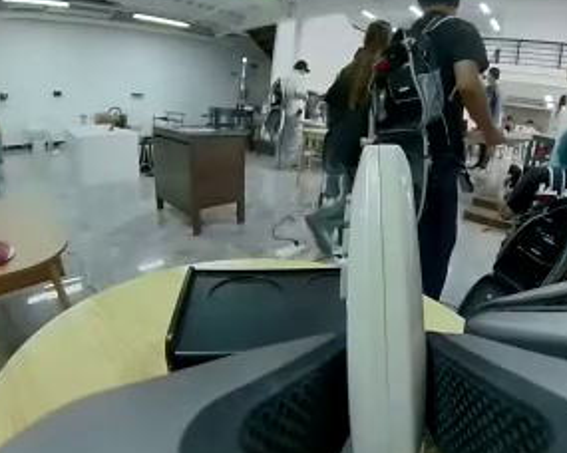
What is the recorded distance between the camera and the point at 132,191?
345.2 centimetres

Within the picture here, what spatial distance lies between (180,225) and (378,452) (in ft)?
8.884

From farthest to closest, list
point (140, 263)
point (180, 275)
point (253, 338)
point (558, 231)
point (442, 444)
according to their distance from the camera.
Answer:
point (140, 263)
point (558, 231)
point (180, 275)
point (253, 338)
point (442, 444)

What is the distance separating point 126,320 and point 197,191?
6.472 ft

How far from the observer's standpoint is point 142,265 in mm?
2050

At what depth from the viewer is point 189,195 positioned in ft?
7.628

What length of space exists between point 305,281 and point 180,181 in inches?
87.45

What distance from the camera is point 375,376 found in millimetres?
80

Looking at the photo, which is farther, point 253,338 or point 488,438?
point 253,338

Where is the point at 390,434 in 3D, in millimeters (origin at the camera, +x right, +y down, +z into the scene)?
(26, 61, 75)

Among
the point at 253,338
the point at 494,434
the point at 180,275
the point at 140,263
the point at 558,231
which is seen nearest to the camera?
the point at 494,434

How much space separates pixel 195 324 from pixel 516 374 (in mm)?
306

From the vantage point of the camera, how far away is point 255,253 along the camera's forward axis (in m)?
2.176

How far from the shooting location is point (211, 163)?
90.90 inches

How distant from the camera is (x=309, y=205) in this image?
312.6 centimetres

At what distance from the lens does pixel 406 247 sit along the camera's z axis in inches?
3.59

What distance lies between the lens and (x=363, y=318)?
0.087 m

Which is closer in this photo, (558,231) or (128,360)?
(128,360)

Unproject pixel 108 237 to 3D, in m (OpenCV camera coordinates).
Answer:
(-1.385, 0.105, 2.412)

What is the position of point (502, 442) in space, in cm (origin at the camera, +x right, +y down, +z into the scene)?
(4.9, 5.7, 5.5)

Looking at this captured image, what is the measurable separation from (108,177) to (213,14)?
3607 millimetres

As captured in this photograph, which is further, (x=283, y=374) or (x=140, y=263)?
(x=140, y=263)

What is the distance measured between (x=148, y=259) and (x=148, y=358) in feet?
6.221
